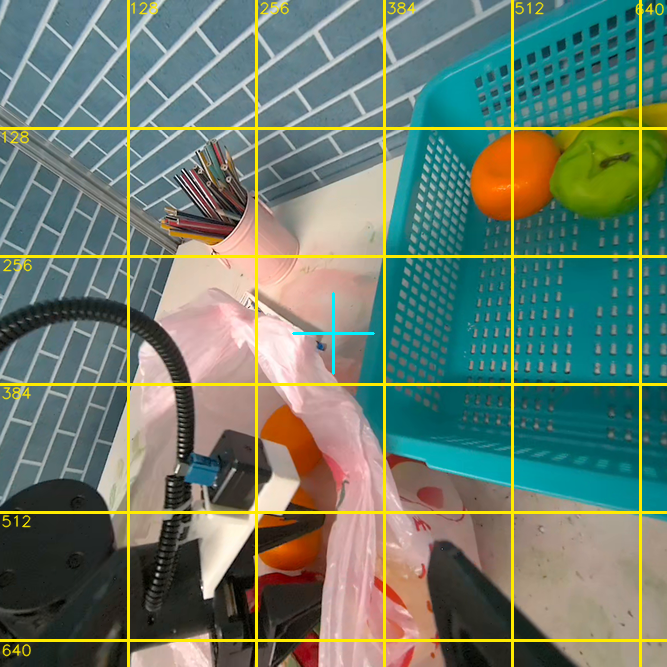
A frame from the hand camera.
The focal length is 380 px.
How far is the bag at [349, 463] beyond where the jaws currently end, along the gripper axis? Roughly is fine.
approximately 127 millimeters

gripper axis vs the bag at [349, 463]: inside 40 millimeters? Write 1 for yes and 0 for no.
0

